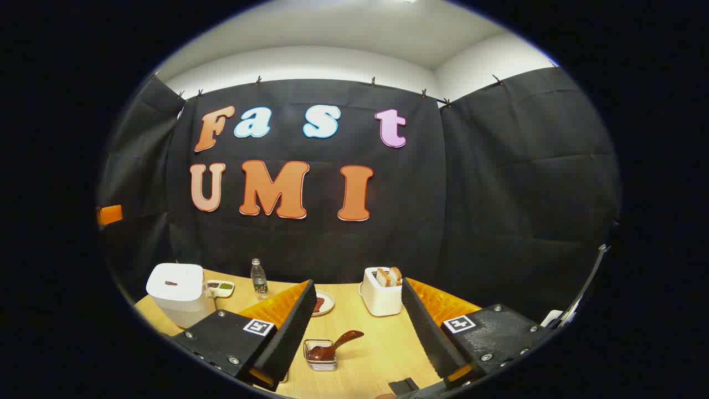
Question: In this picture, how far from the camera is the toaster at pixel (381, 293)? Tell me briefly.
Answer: From the viewpoint of this photo, the toaster at pixel (381, 293) is 19.7 in away.

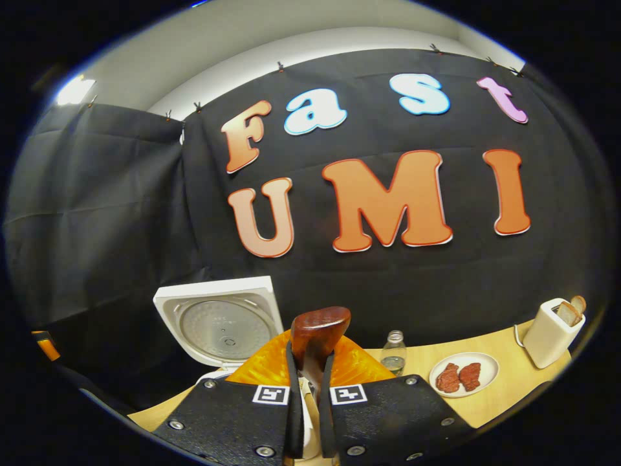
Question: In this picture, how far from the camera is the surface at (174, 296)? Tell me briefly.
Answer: From the viewpoint of this photo, the surface at (174, 296) is 10.2 in away.

